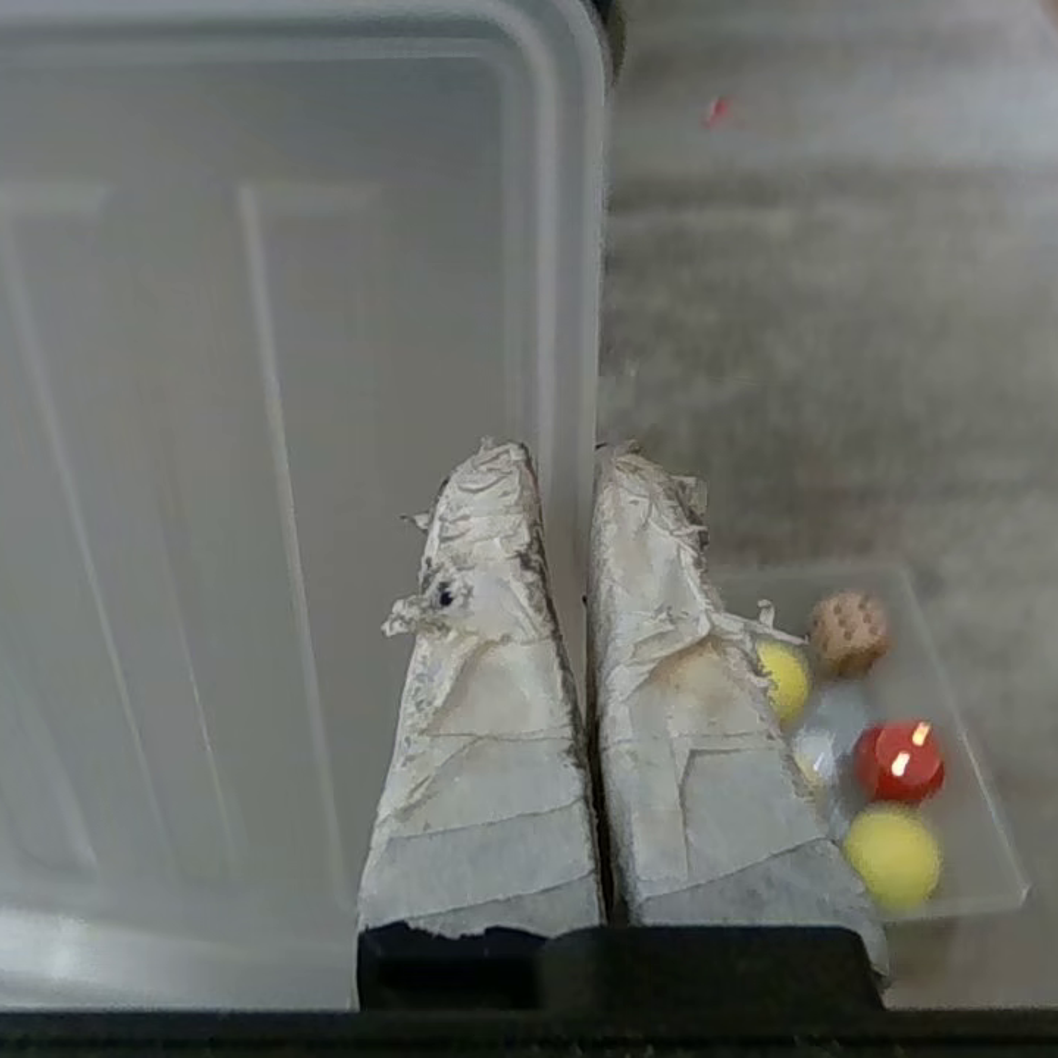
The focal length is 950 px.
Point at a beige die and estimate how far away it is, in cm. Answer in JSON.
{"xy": [848, 631], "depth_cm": 74.2}
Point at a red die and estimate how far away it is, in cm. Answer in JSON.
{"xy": [898, 760], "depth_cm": 68.6}
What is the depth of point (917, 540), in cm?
85.2
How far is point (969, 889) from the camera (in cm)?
64.0
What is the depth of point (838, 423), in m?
0.930
